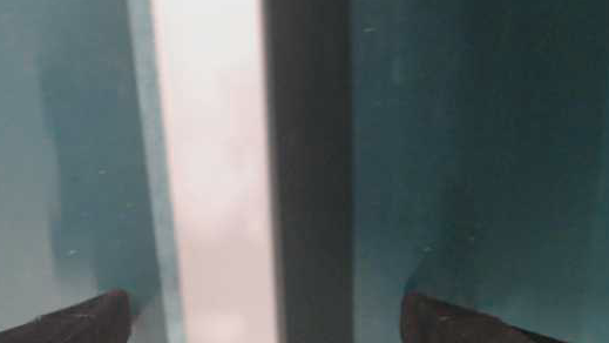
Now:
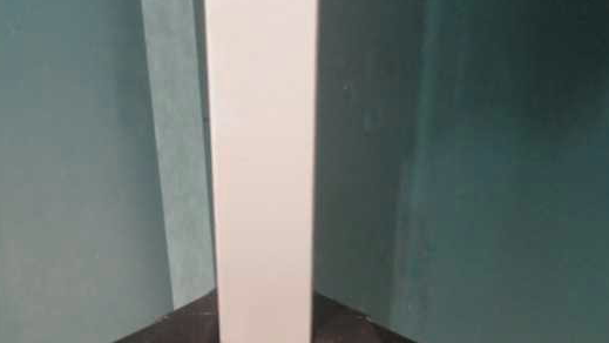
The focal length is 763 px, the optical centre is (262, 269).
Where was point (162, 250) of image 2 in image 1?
[150, 242]
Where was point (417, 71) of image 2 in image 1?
[452, 1]
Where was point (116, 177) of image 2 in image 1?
[92, 151]
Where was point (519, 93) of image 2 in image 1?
[580, 25]
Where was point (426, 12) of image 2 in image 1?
out of view
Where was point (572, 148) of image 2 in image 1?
out of view
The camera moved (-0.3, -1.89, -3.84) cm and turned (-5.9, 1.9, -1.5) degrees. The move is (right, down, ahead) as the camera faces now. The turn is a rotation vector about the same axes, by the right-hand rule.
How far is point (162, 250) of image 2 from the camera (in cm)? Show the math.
Same point in image 1: (150, 242)
Lens distortion: small
With the camera's turn undone = (150, 242) rotated by (5.9, -1.9, 1.5) degrees = (125, 159)
Shift in y = 159 − 250 = -91 px
Pixels from centre = 159 − 269 = -110 px
Depth = (focal length × move down − pixels from centre × move ahead) ÷ shift = (763 × (-1.89) − (-110) × (-3.84)) ÷ (-91) = (-1442.07 − 422.4) ÷ (-91) = -1864.47 ÷ (-91) = 20.5 cm
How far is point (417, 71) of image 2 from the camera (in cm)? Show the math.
Same point in image 1: (452, 1)
Lens distortion: small
With the camera's turn undone = (452, 1) rotated by (5.9, -1.9, 1.5) degrees = (441, -83)
Shift in y = -83 − 71 = -154 px
Pixels from centre = -83 − 269 = -352 px
Depth = (focal length × move down − pixels from centre × move ahead) ÷ shift = (763 × (-1.89) − (-352) × (-3.84)) ÷ (-154) = (-1442.07 − 1351.68) ÷ (-154) = -2793.75 ÷ (-154) = 18.1 cm
